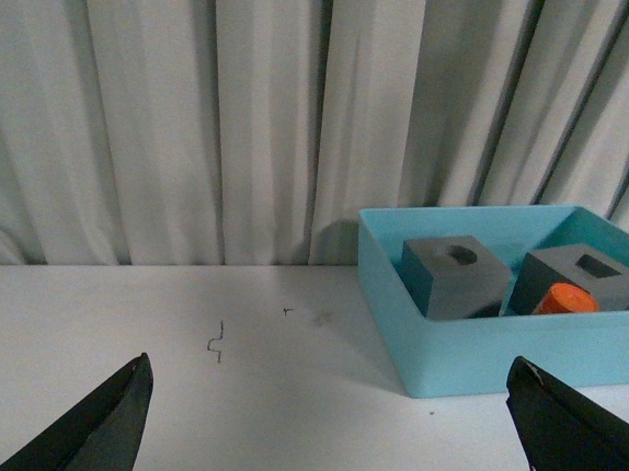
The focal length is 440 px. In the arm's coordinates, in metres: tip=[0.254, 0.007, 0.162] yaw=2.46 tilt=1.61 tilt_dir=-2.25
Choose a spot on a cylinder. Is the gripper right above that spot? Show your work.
Cylinder: at (565, 299)
Spot straight below the gripper: below the image
Gap right in the image ≈ 0.284 m
Gap up in the image ≈ 0.294 m
Image right, in the arm's axes = (cos(yaw), sin(yaw)) = (cos(2.46), sin(2.46)) = (-0.777, 0.630)
Image up, in the arm's axes = (-sin(yaw), cos(yaw)) = (-0.630, -0.777)
Move = gap right · image right + gap up · image up = 0.284 · (-0.777, 0.630) + 0.294 · (-0.630, -0.777) = (-0.406, -0.050) m
Goal = tip + move = (0.254, 0.007) + (-0.406, -0.050) = (-0.152, -0.043) m
Length of the move = √((-0.406)² + (-0.050)²) = 0.409 m
Lined up (within 0.02 m)? 0.409 ≥ 0.02, so no
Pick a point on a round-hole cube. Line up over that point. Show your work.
Round-hole cube: at (457, 275)
Spot straight below the gripper: below the image
Gap right in the image ≈ 0.185 m
Gap up in the image ≈ 0.330 m
Image right, in the arm's axes = (cos(yaw), sin(yaw)) = (cos(2.46), sin(2.46)) = (-0.777, 0.630)
Image up, in the arm's axes = (-sin(yaw), cos(yaw)) = (-0.630, -0.777)
Move = gap right · image right + gap up · image up = 0.185 · (-0.777, 0.630) + 0.330 · (-0.630, -0.777) = (-0.352, -0.140) m
Goal = tip + move = (0.254, 0.007) + (-0.352, -0.140) = (-0.098, -0.133) m
Length of the move = √((-0.352)² + (-0.140)²) = 0.379 m
Lined up before moving (within 0.02 m)? 0.379 ≥ 0.02, so no
